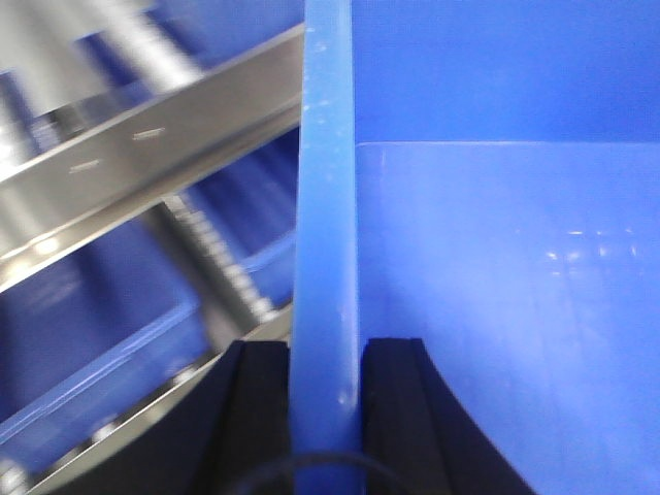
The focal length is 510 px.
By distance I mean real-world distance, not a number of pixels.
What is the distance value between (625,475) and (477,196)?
0.524 ft

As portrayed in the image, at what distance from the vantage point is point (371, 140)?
0.339 meters

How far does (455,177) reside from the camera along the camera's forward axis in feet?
1.022

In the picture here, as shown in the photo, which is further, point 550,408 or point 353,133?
point 550,408

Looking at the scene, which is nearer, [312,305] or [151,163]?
[312,305]

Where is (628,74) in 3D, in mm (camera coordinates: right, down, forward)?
(172, -84, 288)

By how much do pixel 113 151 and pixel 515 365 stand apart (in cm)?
33.7

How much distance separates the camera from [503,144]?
0.312 meters

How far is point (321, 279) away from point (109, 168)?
0.364 metres

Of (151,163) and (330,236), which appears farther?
(151,163)

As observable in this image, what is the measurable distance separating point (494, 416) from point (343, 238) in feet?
0.621

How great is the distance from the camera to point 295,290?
111 millimetres

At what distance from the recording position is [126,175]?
43.8cm

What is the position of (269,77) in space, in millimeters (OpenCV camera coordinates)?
(-44, -134, 466)

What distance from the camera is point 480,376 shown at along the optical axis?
0.262 m

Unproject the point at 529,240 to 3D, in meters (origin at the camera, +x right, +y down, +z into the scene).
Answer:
(0.124, 0.009, 0.304)

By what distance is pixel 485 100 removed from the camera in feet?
0.943

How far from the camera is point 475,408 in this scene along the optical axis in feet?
0.846

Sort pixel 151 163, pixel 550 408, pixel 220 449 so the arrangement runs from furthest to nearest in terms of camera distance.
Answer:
pixel 151 163 > pixel 550 408 > pixel 220 449

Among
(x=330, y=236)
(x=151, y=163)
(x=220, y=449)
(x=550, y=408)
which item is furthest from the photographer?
(x=151, y=163)

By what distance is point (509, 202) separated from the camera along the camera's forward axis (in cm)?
30.9

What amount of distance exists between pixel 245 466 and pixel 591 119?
0.301 metres

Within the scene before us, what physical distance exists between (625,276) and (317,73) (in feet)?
0.847
